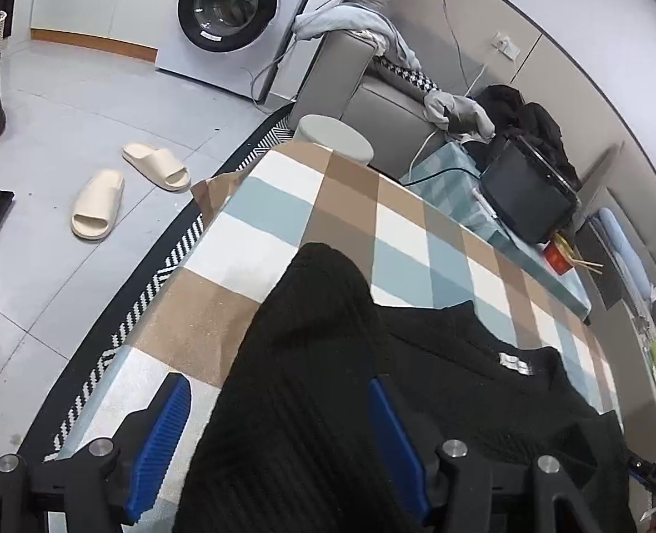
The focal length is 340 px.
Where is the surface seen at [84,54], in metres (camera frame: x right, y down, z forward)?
(-1.491, -1.453, 1.513)

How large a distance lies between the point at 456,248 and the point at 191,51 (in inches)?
71.36

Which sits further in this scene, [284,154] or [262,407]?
[284,154]

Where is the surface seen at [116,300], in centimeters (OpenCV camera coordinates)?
(-50.6, 7.5, 71.9)

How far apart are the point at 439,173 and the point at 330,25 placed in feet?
2.407

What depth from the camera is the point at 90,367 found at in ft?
1.930

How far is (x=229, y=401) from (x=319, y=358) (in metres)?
0.061

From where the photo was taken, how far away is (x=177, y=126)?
4.325 feet

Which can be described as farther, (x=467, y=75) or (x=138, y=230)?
(x=467, y=75)

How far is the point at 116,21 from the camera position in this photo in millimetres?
1475

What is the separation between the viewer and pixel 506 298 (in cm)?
45.1

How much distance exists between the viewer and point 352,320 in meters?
0.229

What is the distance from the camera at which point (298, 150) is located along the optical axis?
0.434 meters

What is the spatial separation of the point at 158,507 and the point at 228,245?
203 millimetres

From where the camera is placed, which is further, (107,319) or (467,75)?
(467,75)

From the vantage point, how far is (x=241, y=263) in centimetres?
26.8

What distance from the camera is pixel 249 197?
32.6 cm
